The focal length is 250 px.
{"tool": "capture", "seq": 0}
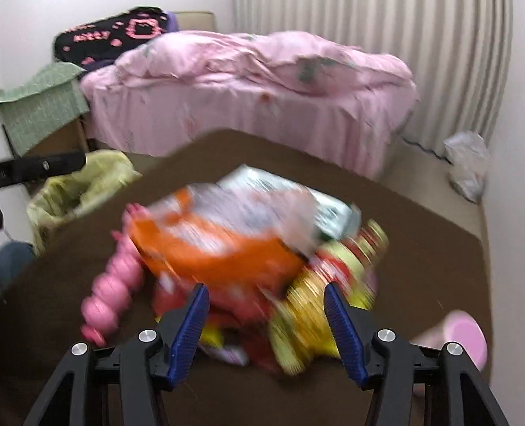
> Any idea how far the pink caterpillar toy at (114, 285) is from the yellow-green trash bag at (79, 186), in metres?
0.349 m
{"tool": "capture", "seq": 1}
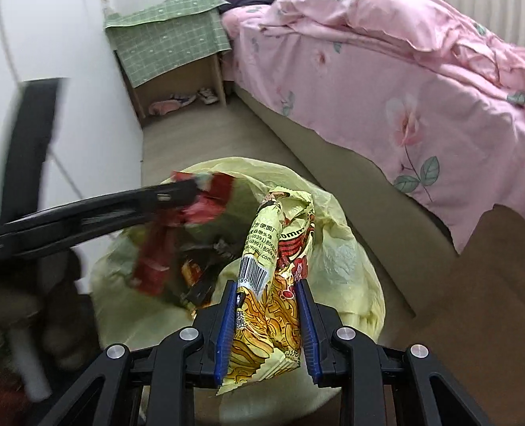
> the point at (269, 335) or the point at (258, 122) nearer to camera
the point at (269, 335)
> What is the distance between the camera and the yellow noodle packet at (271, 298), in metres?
0.108 m
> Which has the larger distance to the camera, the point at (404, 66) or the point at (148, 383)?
the point at (404, 66)
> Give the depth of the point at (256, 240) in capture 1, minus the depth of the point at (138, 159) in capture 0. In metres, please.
-0.942 m
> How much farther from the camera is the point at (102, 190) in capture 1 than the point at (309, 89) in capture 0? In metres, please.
0.176 m
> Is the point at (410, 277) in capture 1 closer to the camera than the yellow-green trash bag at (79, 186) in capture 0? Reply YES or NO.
NO
